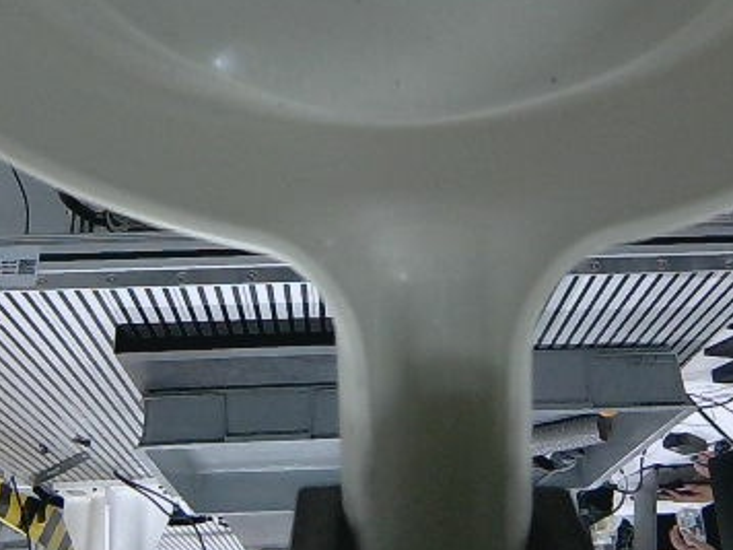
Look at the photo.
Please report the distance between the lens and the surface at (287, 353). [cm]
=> 124.7 centimeters
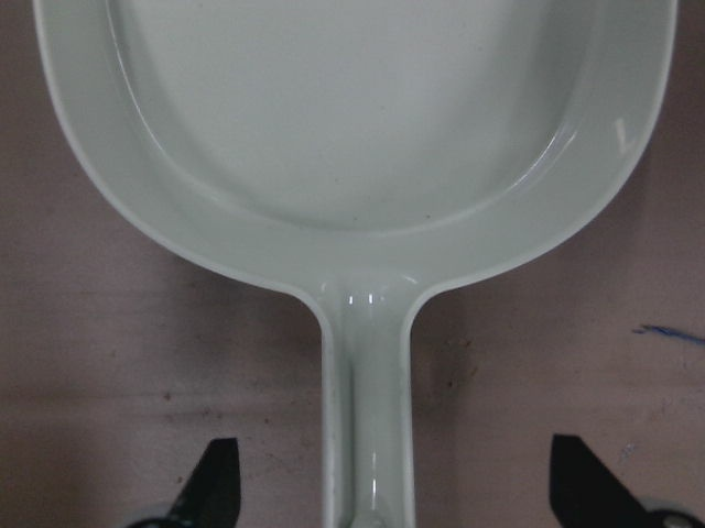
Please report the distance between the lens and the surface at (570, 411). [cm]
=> 25.0 centimeters
